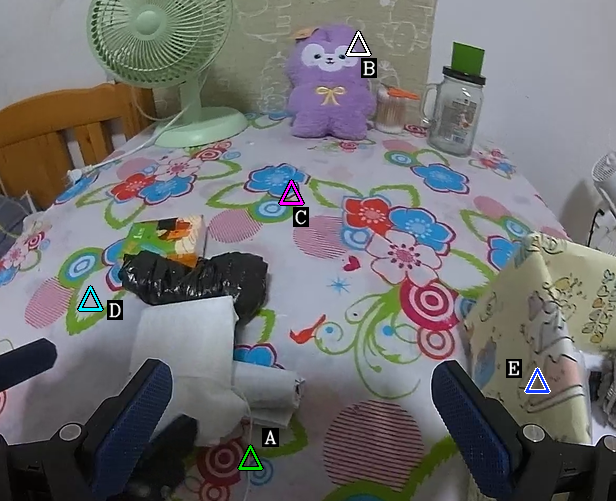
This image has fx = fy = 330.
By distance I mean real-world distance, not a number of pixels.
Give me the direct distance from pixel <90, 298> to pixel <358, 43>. 538 millimeters
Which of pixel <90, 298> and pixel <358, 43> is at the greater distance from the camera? pixel <358, 43>
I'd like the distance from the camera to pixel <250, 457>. 151 millimeters
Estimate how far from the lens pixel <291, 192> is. 363 millimeters
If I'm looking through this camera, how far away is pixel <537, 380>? 104 millimeters
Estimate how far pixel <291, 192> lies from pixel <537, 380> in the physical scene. 307 millimeters
